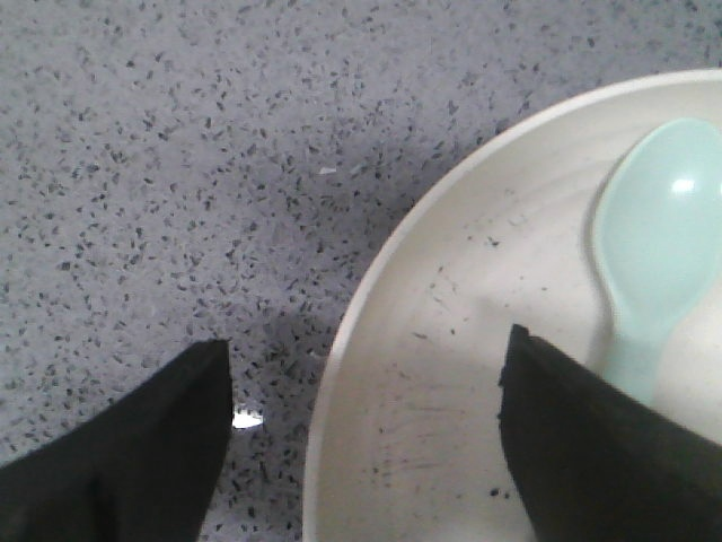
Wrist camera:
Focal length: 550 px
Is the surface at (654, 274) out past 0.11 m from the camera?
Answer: Yes.
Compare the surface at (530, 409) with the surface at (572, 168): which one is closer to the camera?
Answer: Looks like the surface at (530, 409).
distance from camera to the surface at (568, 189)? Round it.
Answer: 0.15 m or so.
